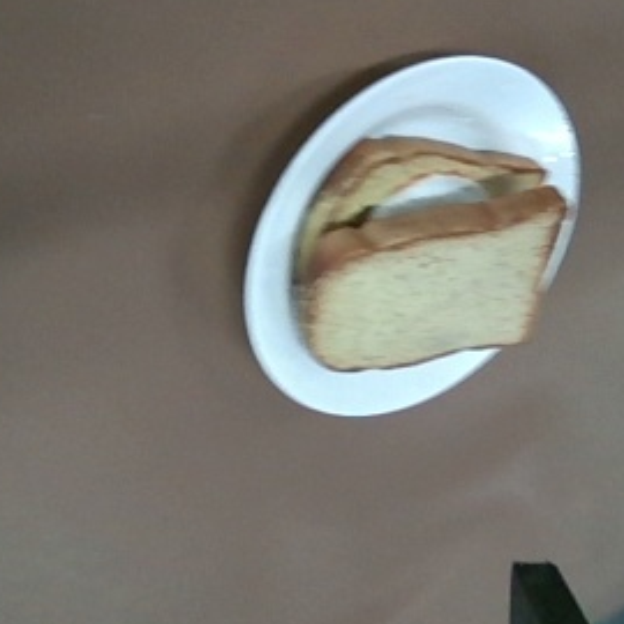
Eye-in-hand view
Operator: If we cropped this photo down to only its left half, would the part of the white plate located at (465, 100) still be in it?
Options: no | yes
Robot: no
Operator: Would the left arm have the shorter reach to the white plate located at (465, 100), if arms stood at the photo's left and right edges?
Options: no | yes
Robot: no
